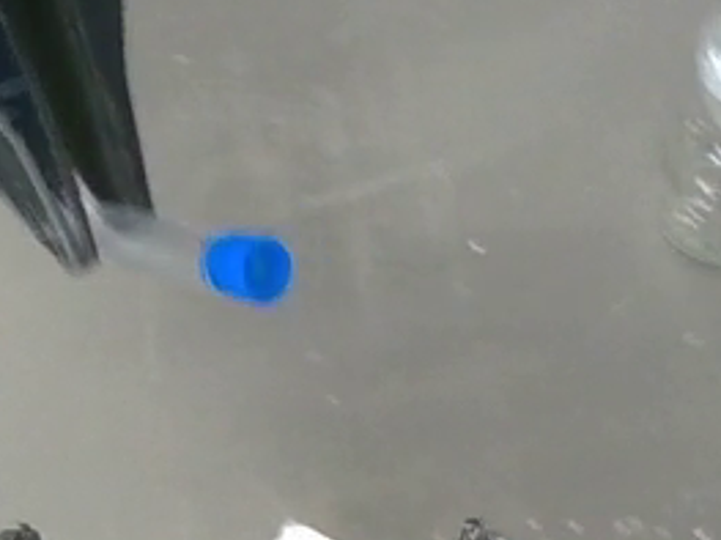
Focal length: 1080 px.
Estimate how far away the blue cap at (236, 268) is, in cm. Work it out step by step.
Real span ≈ 1.8 cm
Opposite edges: (201, 268), (291, 268)
Span in the image = 291 − 201 = 90 px
Depth = focal length × real span / span in the image = 1080 × 1.8 / 90 = 21.6 cm
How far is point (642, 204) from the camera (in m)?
0.366
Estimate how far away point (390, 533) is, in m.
0.355
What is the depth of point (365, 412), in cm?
36.7
